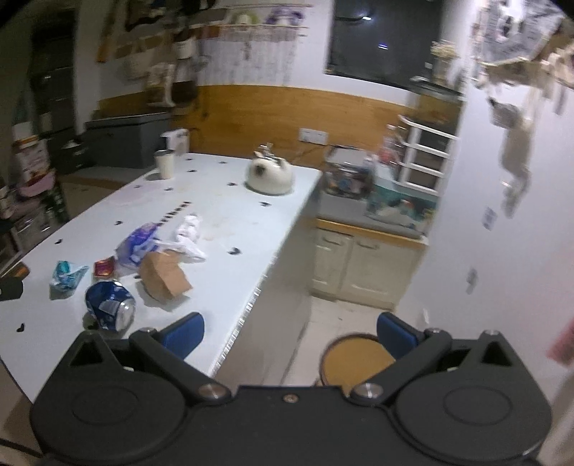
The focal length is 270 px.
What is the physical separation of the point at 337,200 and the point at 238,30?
1.32 metres

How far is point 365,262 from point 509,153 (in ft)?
3.03

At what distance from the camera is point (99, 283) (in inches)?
15.83

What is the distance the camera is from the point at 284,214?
2.568 feet

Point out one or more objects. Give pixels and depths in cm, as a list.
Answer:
- round stool (353, 353): 73.5 cm

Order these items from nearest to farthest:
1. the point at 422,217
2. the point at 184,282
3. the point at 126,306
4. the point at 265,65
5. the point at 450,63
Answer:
the point at 126,306, the point at 184,282, the point at 450,63, the point at 422,217, the point at 265,65

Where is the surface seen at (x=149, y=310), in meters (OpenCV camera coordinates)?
(-0.270, 0.117, 0.439)

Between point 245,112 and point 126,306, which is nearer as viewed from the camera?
point 126,306

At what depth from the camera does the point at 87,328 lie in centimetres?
37.3

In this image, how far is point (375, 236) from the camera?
124.4 centimetres

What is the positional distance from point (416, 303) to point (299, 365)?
63.4 cm

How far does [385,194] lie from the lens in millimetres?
1170

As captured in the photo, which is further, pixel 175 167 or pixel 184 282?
pixel 175 167

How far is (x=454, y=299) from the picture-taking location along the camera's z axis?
77.0 centimetres

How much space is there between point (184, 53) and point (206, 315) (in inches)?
74.76

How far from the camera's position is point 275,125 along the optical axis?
1.65 m

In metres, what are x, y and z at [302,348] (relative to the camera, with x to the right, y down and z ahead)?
(0.050, 0.498, 1.268)

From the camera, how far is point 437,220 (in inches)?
43.30
